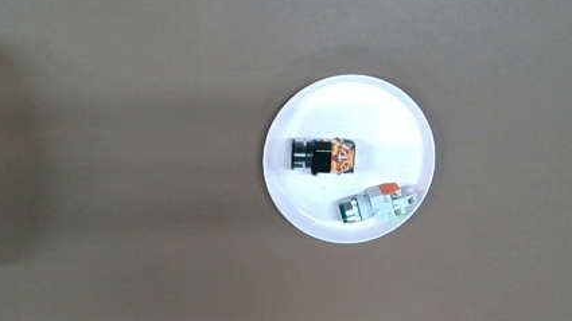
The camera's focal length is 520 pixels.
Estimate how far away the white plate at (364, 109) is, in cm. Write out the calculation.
True size: about 18.5 cm
Edge pixels: (264, 159), (435, 159)
Apparent size = 435 - 264 = 171 px
Distance from the camera = focal length * true size / apparent size = 520 * 18.5 / 171 = 56.3 cm
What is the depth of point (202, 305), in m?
0.633
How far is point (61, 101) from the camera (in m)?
0.555
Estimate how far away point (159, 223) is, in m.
0.600
